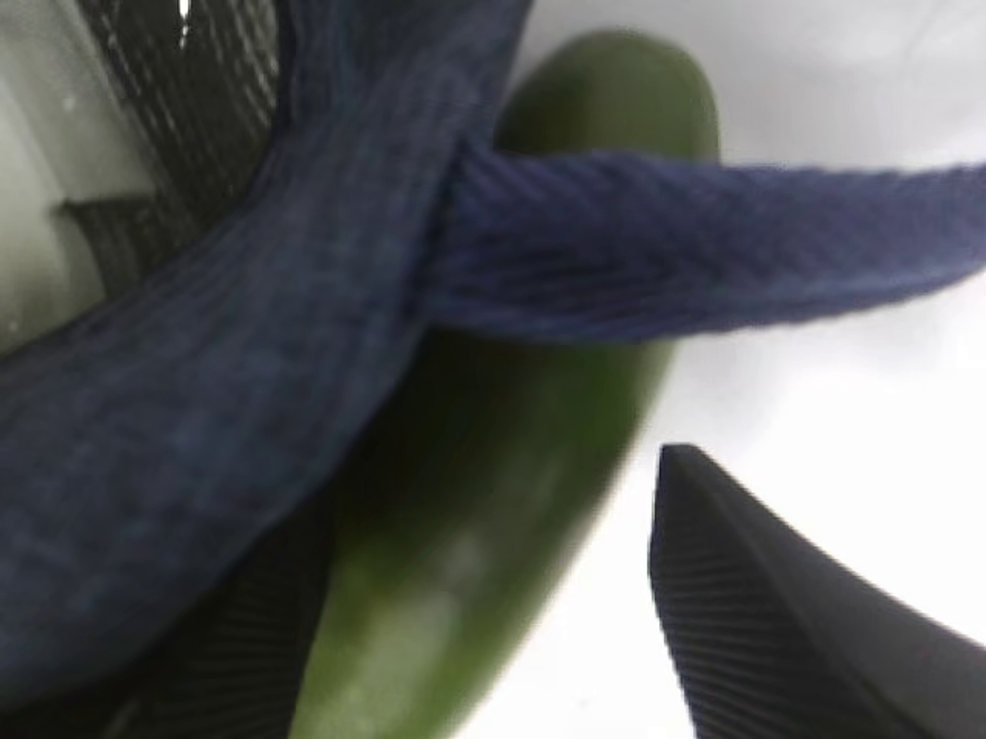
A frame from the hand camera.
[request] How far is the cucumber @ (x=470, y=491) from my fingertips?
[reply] 0.5 cm.
